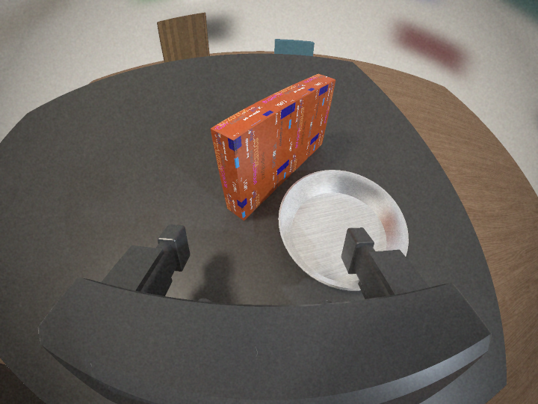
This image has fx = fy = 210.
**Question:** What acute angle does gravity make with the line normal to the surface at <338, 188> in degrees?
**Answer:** 52

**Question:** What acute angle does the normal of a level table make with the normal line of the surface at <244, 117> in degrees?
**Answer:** 0

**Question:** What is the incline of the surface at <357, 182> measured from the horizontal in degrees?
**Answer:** 64

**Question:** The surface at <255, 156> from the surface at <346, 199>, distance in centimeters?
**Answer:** 9.1

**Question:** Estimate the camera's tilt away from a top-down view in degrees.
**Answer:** 37

